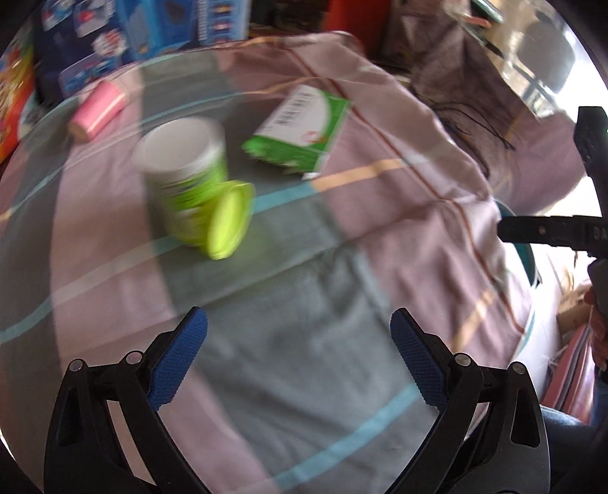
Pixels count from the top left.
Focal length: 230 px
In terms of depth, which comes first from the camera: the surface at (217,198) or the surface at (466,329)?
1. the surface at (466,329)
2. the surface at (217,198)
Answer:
2.
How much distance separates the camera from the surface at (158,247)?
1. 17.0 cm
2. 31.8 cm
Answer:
1.
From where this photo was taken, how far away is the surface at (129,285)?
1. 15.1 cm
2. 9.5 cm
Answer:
1.
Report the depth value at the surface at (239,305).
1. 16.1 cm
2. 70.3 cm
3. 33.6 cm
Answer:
1.
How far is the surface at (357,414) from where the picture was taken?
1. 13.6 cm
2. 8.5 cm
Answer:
1.
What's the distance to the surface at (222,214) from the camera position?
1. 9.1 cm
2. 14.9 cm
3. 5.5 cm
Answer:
2.
